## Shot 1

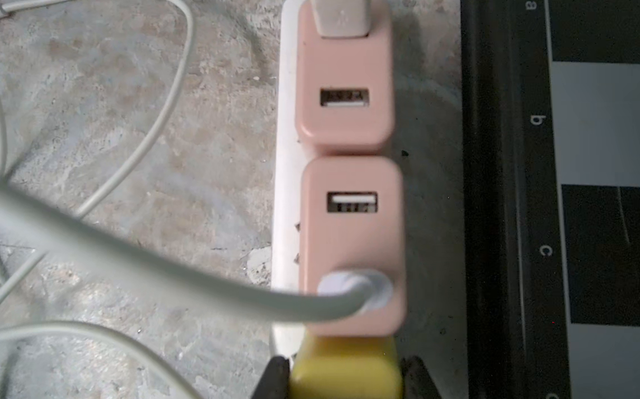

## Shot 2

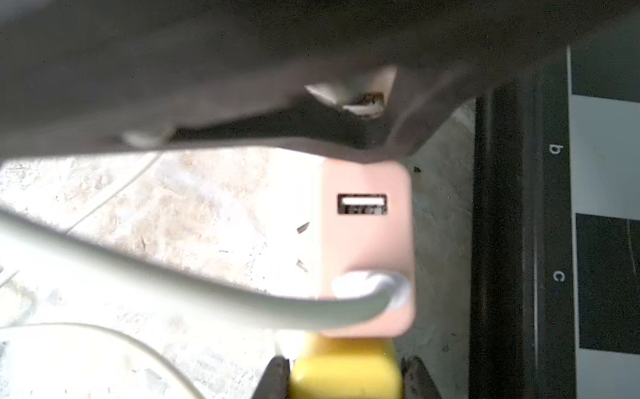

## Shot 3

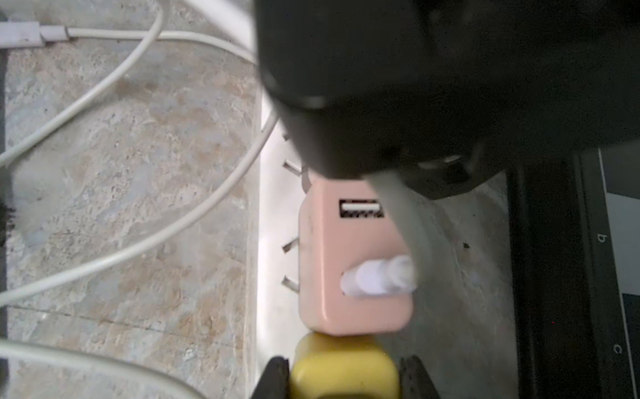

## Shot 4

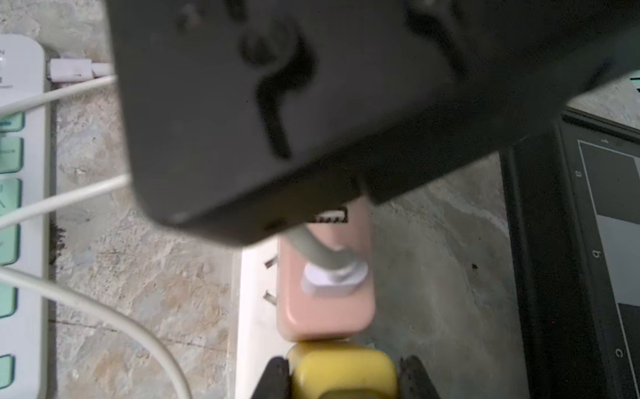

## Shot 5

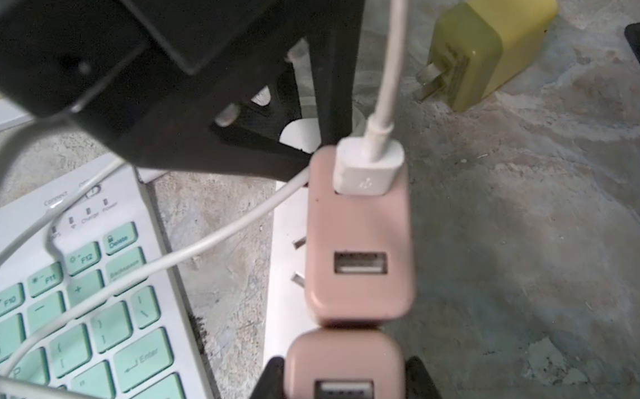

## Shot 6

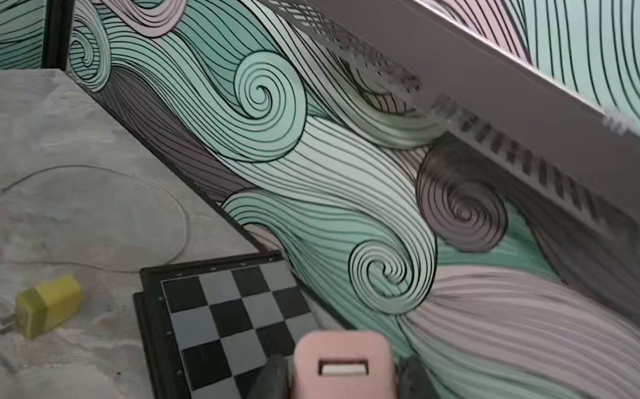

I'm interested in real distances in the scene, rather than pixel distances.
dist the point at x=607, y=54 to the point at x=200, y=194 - 60 centimetres.
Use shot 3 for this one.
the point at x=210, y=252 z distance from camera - 16 centimetres.
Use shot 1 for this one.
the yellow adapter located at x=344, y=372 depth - 8 centimetres.
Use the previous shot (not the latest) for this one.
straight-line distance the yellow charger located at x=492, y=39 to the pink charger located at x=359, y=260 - 10 centimetres.
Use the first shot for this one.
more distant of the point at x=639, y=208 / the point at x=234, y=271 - The point at x=234, y=271.
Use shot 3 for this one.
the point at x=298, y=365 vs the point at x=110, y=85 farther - The point at x=110, y=85.
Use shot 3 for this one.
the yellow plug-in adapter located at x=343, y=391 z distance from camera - 8 centimetres.
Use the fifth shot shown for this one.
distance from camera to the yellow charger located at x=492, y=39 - 14 centimetres.
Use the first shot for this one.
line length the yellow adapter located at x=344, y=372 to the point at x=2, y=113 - 19 centimetres.
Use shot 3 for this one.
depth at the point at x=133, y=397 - 14 centimetres.
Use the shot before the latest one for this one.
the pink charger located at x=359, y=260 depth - 9 centimetres.
